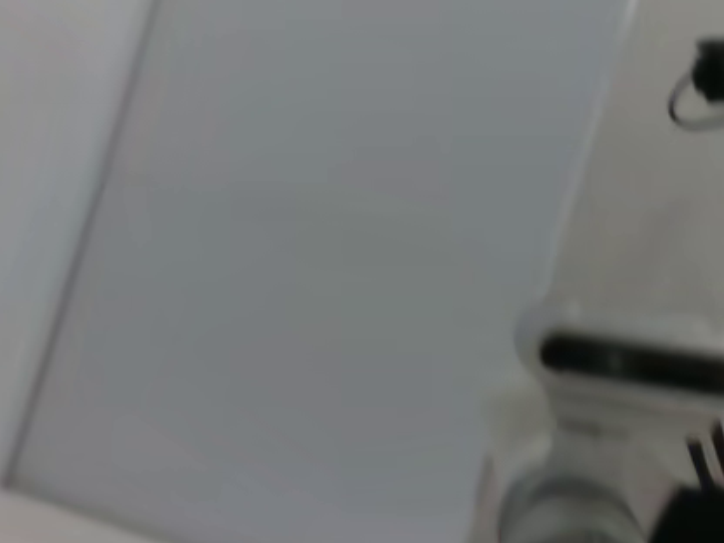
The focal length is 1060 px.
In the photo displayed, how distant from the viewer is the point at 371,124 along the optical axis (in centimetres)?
92.0

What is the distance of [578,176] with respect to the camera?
35.94 inches

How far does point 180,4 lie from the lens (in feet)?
3.09

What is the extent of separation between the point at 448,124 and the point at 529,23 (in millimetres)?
109

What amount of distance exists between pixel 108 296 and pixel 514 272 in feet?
1.17

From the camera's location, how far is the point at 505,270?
2.978 ft

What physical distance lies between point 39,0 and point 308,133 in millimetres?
258

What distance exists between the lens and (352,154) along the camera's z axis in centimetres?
92.1

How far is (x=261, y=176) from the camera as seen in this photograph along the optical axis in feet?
3.05

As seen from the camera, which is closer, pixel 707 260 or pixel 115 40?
pixel 115 40

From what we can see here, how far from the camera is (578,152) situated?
0.91m

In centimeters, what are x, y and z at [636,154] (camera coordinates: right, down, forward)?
(50.7, -21.8, 199.0)

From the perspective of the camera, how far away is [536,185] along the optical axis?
908 millimetres

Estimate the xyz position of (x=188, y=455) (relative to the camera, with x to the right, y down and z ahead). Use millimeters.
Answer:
(-152, 162, 927)

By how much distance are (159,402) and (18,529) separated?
0.548 ft

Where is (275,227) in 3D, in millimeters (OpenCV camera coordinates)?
(-76, -39, 926)

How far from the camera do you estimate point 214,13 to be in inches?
36.98

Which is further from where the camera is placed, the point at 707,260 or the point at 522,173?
the point at 707,260

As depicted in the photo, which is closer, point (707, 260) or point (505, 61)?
point (505, 61)

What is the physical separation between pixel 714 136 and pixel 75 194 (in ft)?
4.58

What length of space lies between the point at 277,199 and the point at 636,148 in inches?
48.15
